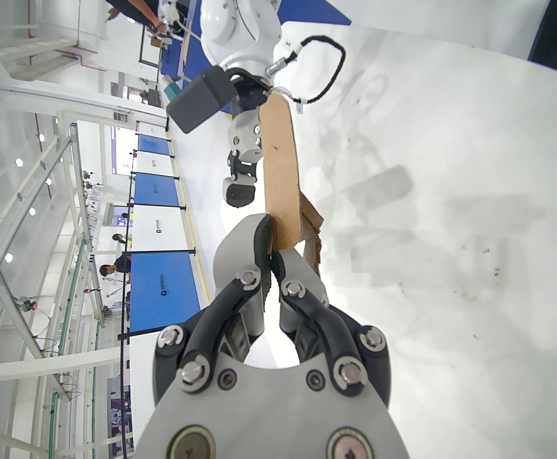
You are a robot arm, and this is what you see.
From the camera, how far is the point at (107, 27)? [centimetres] ~469cm
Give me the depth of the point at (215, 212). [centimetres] ~284cm
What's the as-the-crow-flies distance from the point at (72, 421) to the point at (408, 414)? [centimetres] ~754cm
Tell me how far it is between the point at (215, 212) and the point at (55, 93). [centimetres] ~552cm
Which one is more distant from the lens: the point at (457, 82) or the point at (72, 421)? the point at (72, 421)
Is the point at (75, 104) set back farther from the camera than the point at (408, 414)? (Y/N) Y
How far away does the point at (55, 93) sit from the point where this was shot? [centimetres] ~438cm
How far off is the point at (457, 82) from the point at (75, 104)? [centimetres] ~750cm
